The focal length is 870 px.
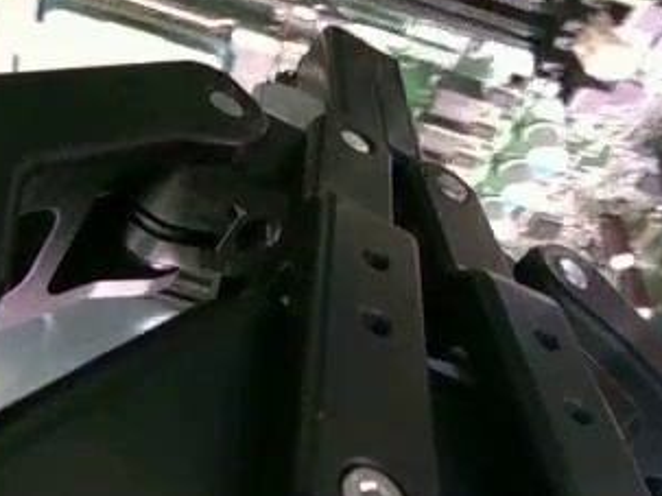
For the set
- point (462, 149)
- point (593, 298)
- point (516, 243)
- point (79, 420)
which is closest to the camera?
point (79, 420)

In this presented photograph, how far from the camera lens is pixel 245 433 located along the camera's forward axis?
2.94 inches

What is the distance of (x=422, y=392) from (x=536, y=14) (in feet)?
0.36

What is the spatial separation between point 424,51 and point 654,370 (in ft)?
0.30

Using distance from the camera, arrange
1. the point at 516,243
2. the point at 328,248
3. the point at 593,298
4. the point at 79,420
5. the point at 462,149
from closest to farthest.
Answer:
the point at 79,420 < the point at 328,248 < the point at 593,298 < the point at 462,149 < the point at 516,243

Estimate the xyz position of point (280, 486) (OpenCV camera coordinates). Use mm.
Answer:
(-4, 17, 65)

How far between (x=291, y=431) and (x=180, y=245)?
4.7 centimetres

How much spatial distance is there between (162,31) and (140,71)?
2.83 inches

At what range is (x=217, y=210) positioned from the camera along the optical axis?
0.11m

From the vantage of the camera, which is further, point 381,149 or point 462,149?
point 462,149

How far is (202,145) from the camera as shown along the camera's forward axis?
10.4cm

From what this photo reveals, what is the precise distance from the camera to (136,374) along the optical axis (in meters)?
0.07

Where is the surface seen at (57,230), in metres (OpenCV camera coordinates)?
(-0.030, -0.002, 0.095)

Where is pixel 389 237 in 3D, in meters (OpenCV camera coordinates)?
(0.006, -0.001, 0.097)

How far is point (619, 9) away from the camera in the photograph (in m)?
0.15

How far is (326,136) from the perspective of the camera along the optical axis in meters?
0.12

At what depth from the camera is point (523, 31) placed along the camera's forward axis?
6.53 inches

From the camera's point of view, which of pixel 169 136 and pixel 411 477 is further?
pixel 169 136

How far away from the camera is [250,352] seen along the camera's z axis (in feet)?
0.27

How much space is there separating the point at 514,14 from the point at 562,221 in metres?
0.07

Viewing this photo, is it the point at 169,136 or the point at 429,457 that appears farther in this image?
the point at 169,136

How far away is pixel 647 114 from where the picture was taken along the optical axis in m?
0.19

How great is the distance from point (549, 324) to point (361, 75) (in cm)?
5.8
